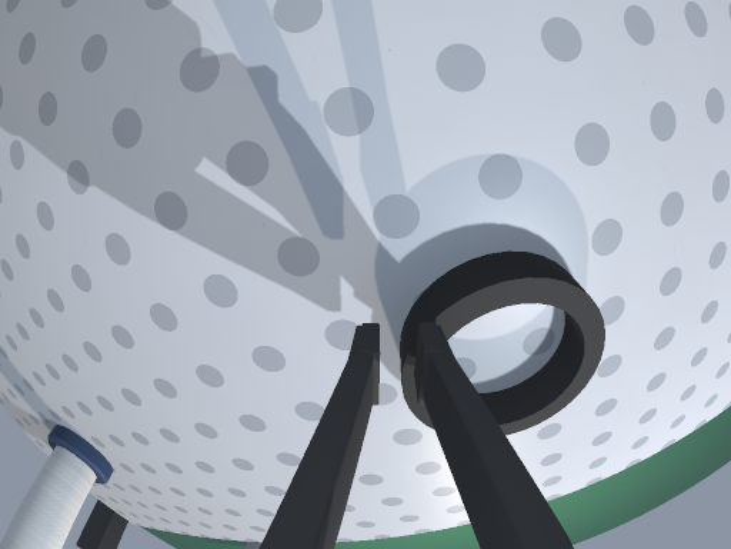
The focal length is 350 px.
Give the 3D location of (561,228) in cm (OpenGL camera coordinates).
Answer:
(8.6, 2.0, -13.4)

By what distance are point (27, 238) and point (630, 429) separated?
18.24 inches

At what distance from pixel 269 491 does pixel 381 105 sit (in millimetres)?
298

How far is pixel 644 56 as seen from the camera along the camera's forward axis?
0.093 metres

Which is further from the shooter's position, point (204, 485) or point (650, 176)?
point (204, 485)

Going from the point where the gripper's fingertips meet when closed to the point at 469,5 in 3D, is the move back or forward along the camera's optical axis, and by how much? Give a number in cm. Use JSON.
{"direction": "back", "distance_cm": 3.7}

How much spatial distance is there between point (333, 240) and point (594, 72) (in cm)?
13.2

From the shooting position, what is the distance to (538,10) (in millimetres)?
93

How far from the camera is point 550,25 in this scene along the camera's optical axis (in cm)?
9.5

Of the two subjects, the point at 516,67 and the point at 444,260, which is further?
the point at 444,260

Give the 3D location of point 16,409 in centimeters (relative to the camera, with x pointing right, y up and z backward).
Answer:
(-46.9, -18.1, -26.9)

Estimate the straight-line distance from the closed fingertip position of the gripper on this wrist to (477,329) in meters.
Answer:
0.050

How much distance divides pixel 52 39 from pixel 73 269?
133 millimetres

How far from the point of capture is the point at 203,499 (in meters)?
0.282

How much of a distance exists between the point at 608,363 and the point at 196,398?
26.1 centimetres

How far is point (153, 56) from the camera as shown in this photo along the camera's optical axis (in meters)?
0.105

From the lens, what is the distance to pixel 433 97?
0.373 ft

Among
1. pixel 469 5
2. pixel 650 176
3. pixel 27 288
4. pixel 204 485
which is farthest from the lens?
pixel 204 485

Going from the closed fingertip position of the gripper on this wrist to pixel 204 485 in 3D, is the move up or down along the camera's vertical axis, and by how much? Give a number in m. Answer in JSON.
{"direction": "down", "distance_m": 0.171}

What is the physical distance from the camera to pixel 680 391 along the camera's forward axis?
0.185 meters

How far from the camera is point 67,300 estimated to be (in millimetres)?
168

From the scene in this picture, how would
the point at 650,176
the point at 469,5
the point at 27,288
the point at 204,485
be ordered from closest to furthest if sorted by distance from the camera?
1. the point at 469,5
2. the point at 650,176
3. the point at 27,288
4. the point at 204,485

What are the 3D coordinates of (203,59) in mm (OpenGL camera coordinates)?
(-64, 84, -108)

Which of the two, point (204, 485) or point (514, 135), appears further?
point (204, 485)

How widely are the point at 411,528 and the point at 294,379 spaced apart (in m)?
0.236

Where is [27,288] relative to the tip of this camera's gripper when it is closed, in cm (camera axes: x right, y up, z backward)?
(-25.8, 2.0, -3.4)

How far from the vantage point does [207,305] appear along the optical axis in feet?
0.529
